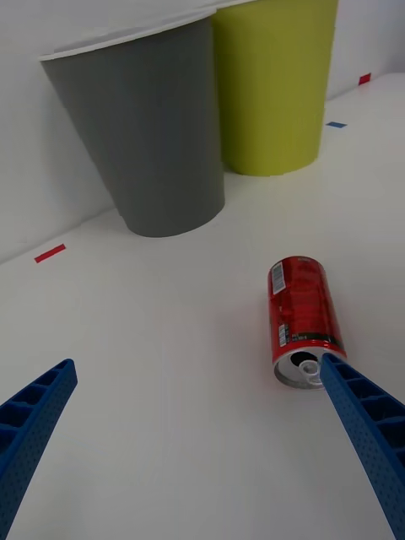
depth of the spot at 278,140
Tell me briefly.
The estimated depth of the spot at 278,140 from the camera is 49.5 centimetres.
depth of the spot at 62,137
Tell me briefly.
The estimated depth of the spot at 62,137 from the camera is 47.2 centimetres.
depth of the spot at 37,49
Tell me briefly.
The estimated depth of the spot at 37,49 from the camera is 41.1 centimetres.
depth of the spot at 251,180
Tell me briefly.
The estimated depth of the spot at 251,180 from the camera is 53.7 centimetres.
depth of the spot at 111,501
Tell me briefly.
The estimated depth of the spot at 111,501 from the camera is 21.9 centimetres.
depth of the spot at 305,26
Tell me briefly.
The estimated depth of the spot at 305,26 from the camera is 38.8 centimetres.
